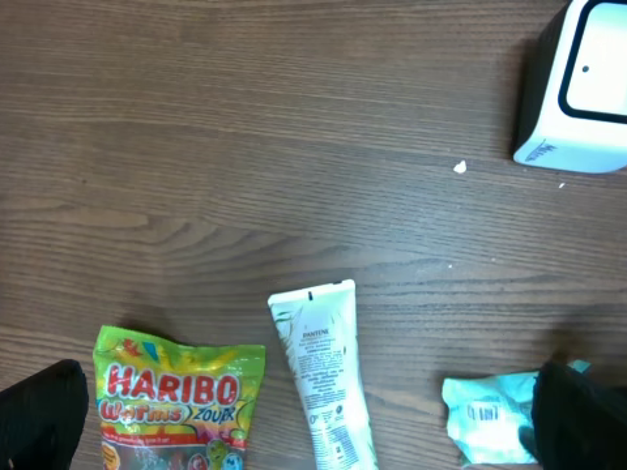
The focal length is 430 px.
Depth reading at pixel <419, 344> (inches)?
14.7in

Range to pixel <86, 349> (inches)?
15.2in

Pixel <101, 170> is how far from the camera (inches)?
15.7in

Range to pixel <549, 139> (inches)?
13.0in

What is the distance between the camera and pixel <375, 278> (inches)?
15.0in

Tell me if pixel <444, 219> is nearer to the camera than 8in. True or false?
False

